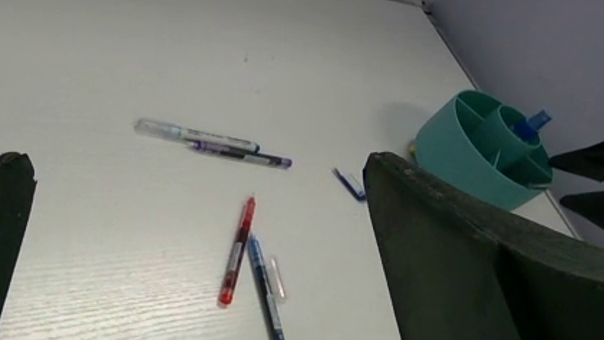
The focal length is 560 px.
In which horizontal direction in the image should the gripper be moved to line up with the blue pen at (258, 264)?
A: right
B: left
-> A
From the gripper's fingertips, is the red pen at (225, 294) farther than 23 centimeters away in a straight line?
A: No
B: Yes
-> B
